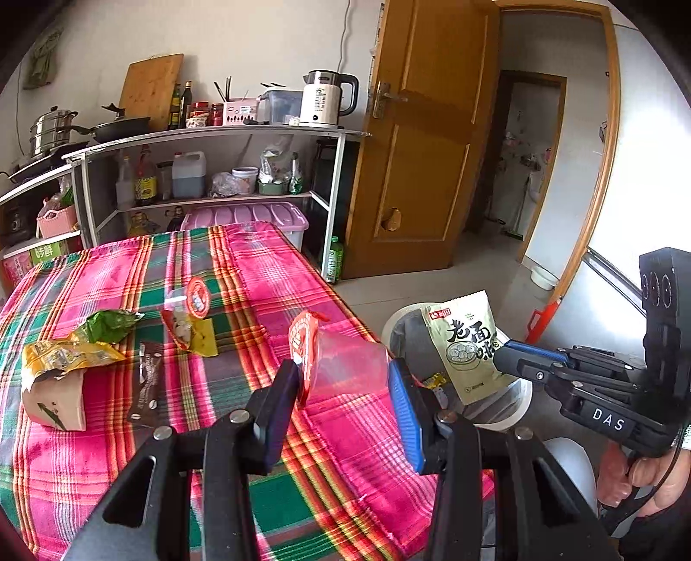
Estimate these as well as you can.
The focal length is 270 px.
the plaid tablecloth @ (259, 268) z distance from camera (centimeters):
36.5
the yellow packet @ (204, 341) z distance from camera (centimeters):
23.7
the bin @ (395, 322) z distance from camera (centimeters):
37.5
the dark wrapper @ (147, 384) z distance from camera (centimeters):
17.3
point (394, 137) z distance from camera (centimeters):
100.0
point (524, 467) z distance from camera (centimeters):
4.5
